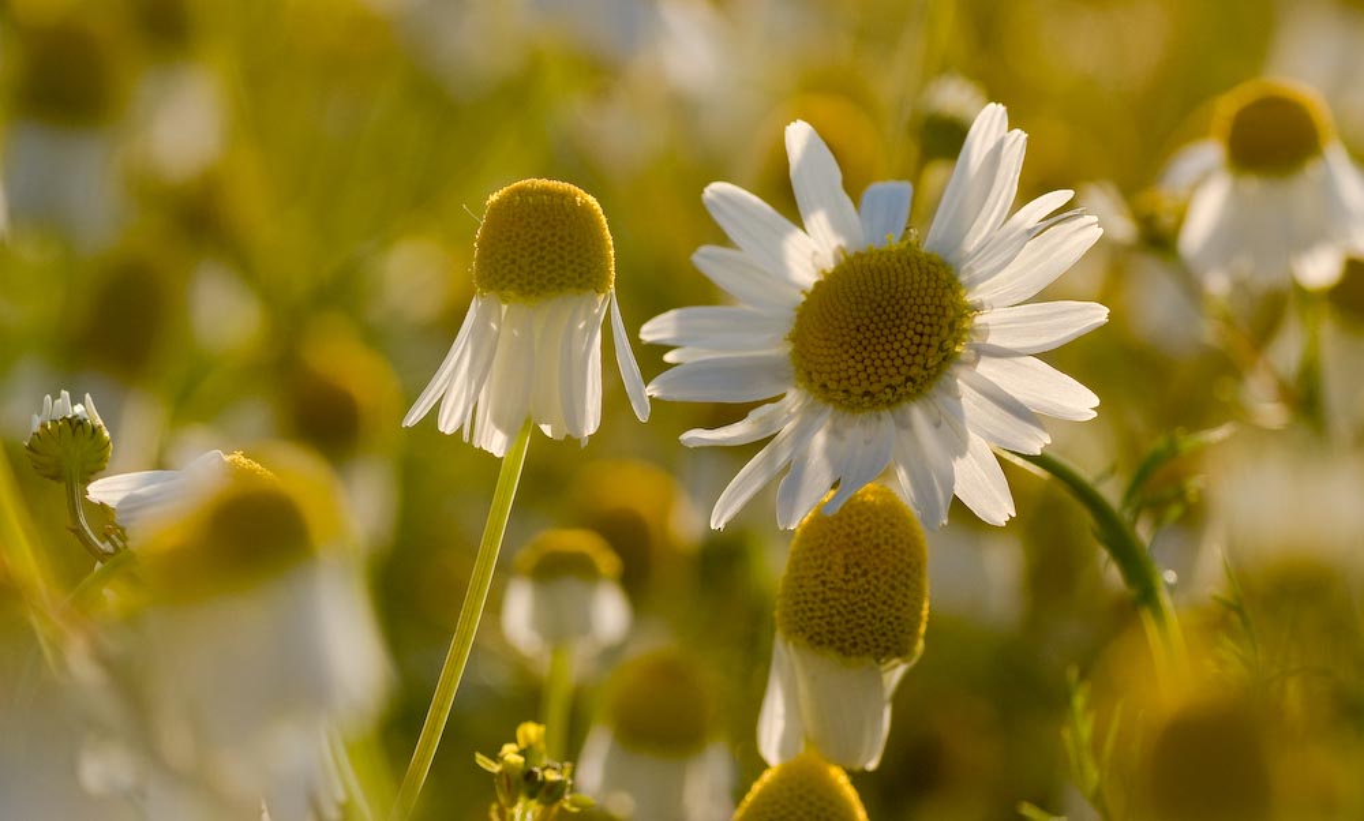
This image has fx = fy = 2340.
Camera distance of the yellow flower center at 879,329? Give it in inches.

4.7 inches

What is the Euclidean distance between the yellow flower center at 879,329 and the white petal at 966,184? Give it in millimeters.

9 millimeters

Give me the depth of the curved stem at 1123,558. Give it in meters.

0.113 meters

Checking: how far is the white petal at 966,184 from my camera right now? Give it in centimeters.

11.9 centimeters

